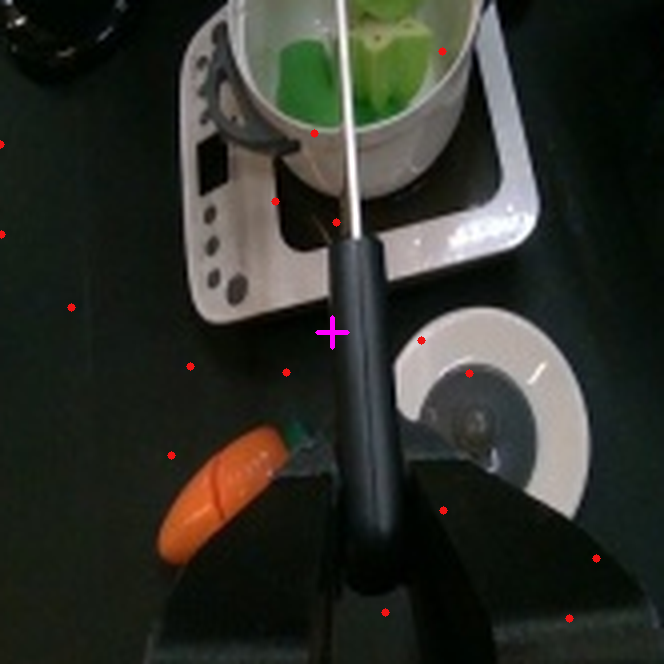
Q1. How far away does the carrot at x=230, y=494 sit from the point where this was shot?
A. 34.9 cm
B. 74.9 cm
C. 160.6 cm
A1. A

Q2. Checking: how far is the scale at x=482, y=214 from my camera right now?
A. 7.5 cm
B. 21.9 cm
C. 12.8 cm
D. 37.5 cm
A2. D

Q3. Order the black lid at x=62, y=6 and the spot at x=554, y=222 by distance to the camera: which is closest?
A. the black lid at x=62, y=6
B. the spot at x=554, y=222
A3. B

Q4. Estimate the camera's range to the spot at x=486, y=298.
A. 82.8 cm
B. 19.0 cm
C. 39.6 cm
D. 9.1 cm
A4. C

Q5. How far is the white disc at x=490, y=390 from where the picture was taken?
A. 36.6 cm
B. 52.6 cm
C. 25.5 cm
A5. A

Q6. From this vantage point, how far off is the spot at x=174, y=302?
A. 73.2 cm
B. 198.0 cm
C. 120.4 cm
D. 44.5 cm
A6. D

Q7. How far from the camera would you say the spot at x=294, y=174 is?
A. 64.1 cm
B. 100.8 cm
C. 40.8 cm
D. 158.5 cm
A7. C

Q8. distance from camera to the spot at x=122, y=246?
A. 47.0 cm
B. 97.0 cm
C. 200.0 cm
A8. A

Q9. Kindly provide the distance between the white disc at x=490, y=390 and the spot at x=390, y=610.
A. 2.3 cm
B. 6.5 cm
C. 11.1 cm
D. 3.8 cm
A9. C

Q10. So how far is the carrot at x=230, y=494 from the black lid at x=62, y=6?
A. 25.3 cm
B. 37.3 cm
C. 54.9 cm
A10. B

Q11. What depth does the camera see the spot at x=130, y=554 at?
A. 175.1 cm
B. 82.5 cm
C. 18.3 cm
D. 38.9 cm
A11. D

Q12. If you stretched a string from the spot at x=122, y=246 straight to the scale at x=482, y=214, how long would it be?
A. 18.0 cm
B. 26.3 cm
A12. B

